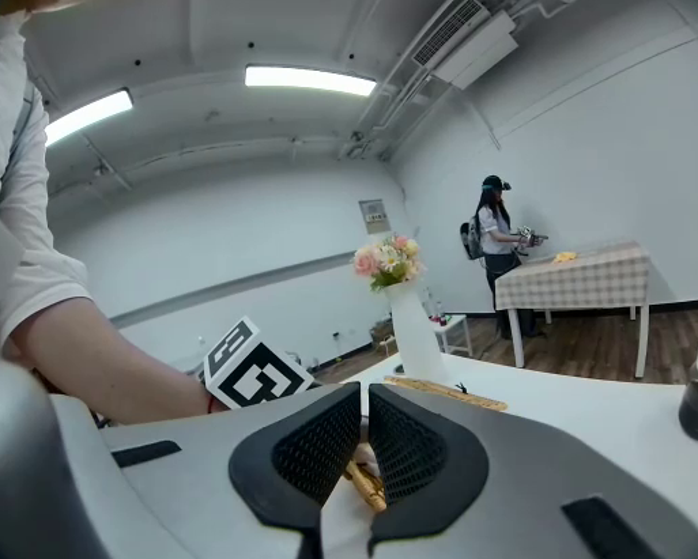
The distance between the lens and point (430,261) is 3.17 meters.
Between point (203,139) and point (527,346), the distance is 4.02 meters.
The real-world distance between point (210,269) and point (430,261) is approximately 3.13 meters.
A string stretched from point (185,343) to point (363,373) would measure 2.56 meters.
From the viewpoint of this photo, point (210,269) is 2.22 meters away.
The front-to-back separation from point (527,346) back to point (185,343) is 0.64 meters.
